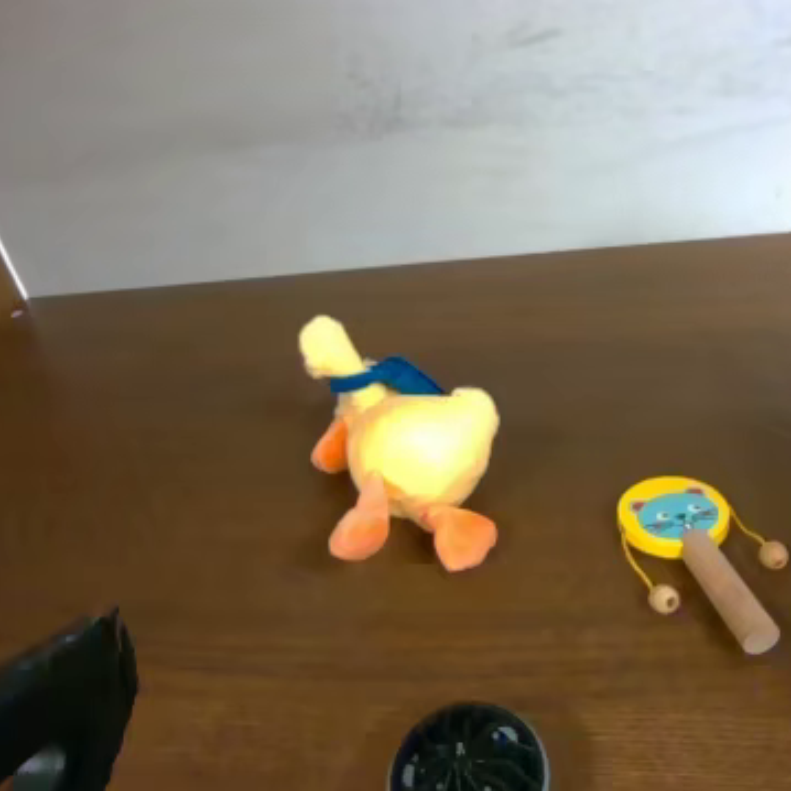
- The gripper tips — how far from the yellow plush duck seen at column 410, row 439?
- It measures 242 millimeters.
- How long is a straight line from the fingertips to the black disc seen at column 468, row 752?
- Estimated at 161 millimeters.
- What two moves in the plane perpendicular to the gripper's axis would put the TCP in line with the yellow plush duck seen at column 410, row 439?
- You'd move 30 millimeters to the left and 93 millimeters down.
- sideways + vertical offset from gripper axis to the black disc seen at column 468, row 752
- To center the black disc seen at column 468, row 752 on the tool axis, the gripper moves 2 millimeters to the left and 135 millimeters down.
